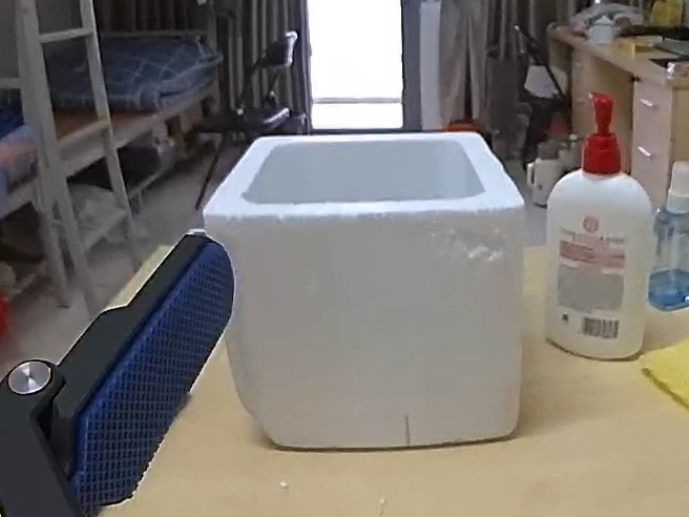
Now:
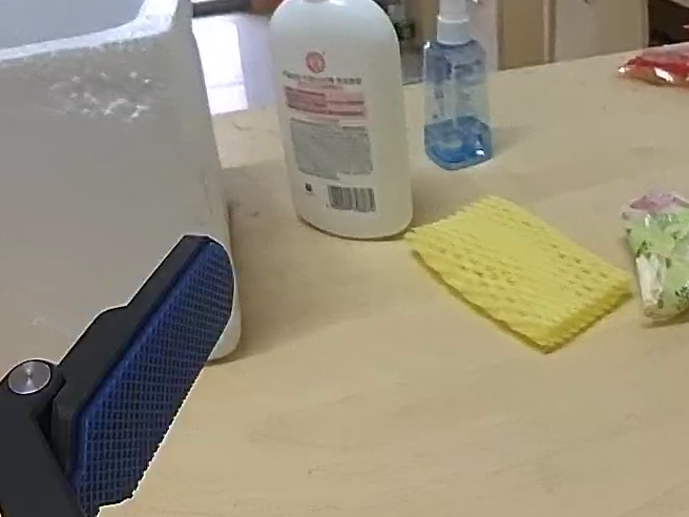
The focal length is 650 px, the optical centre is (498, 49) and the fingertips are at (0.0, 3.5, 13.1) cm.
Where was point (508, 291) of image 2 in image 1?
out of view
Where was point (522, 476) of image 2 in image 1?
out of view
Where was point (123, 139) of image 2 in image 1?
[472, 277]
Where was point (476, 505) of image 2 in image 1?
out of view
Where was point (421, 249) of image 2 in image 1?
[652, 368]
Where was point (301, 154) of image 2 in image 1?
[564, 292]
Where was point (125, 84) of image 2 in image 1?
[488, 237]
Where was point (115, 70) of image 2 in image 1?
[483, 227]
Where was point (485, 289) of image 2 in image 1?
out of view
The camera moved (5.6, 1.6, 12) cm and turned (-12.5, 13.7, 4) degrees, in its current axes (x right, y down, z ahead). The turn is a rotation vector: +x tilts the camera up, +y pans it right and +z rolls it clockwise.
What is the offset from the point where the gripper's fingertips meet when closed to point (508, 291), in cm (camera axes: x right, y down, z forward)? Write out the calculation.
Match in image 1: out of view, so can't triangulate
Depth ≈ 29.8 cm
Right of the camera ≈ 0.5 cm
Down from the camera ≈ 11.6 cm
Offset = (right, down, depth) − fingertips = (0.5, 11.6, 29.8) − (0.0, 3.5, 13.1) = (0.5, 8.1, 16.7) cm
Between the fingers? no
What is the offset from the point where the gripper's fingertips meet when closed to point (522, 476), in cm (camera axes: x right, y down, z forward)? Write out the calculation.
Match in image 1: out of view, so can't triangulate
Depth ≈ 20.8 cm
Right of the camera ≈ 0.9 cm
Down from the camera ≈ 16.2 cm
Offset = (right, down, depth) − fingertips = (0.9, 16.2, 20.8) − (0.0, 3.5, 13.1) = (0.9, 12.7, 7.7) cm
Between the fingers? no
